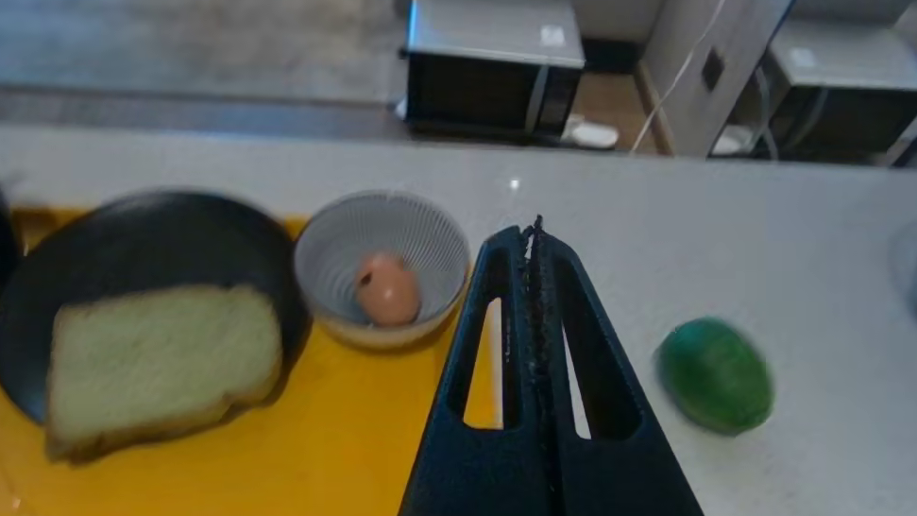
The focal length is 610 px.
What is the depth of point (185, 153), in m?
0.504
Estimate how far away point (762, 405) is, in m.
0.384
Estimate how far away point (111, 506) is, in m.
0.352
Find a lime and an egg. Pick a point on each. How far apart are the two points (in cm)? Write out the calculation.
Lime: pixel (713, 374), depth ~ 39.3 cm
Egg: pixel (385, 291), depth ~ 40.1 cm
Offset across the image ~ 21.8 cm
Depth offset = 40.1 - 39.3 = 0.8 cm
Distance = sqrt(offset across the image**2 + depth offset**2) = sqrt(21.8**2 + 0.8**2) = 21.8 cm
